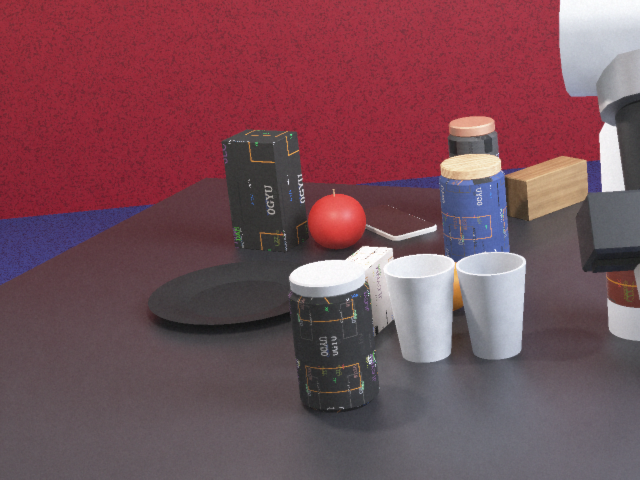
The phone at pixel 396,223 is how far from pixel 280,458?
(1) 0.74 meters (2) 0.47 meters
1
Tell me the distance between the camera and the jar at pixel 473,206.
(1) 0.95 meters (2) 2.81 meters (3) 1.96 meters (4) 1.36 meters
3
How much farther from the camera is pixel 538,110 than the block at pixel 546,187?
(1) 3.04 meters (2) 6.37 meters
1
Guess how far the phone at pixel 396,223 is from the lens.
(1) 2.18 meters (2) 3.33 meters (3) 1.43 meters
1
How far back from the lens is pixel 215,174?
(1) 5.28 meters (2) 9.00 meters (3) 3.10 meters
1
